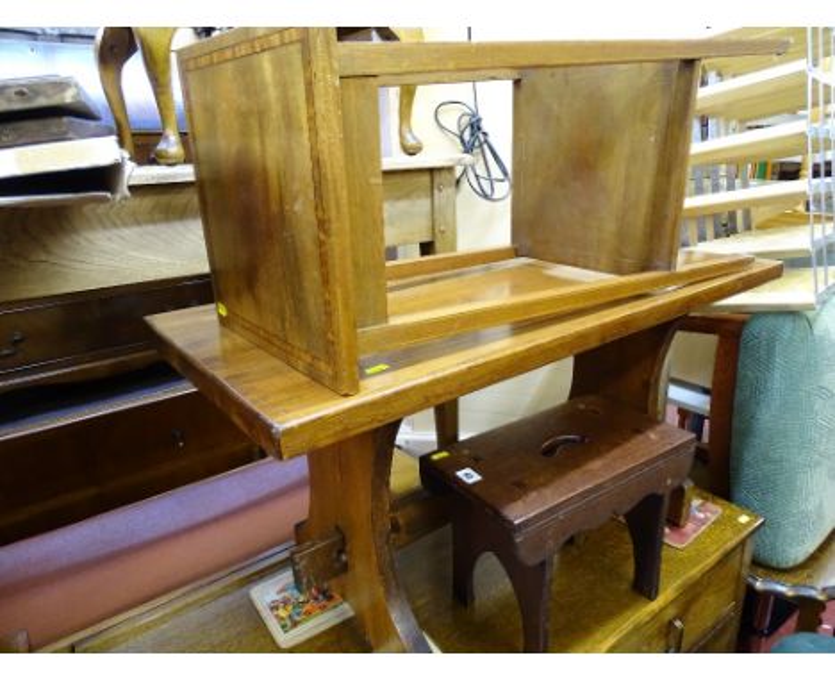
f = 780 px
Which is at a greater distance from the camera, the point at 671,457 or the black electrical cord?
The black electrical cord lies farther out.
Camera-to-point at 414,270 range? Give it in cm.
The depth is 85 cm.
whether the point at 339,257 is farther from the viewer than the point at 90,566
Nope
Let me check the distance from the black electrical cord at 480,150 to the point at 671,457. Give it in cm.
I'd say 76 cm.
